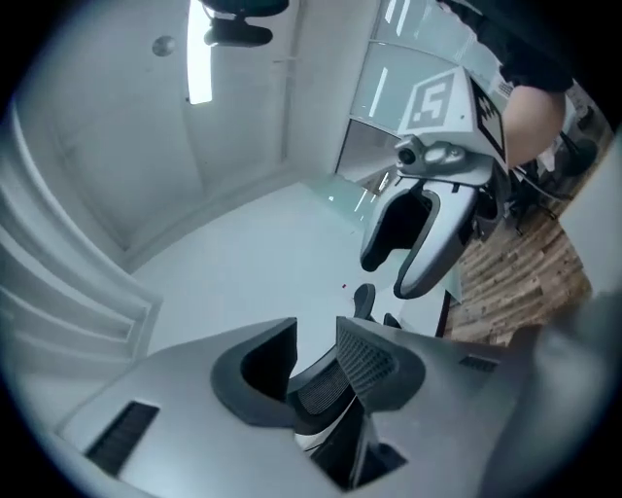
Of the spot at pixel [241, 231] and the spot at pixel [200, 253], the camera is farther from the spot at pixel [241, 231].
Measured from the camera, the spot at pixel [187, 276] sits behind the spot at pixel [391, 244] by 34.2 inches.
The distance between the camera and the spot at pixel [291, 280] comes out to 46.6 inches.
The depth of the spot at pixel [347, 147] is 86.7 inches.
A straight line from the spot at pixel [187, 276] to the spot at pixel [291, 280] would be 36.5 inches long.
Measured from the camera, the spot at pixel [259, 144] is 87.0 inches away.
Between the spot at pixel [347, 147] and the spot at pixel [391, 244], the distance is 106.6 inches.
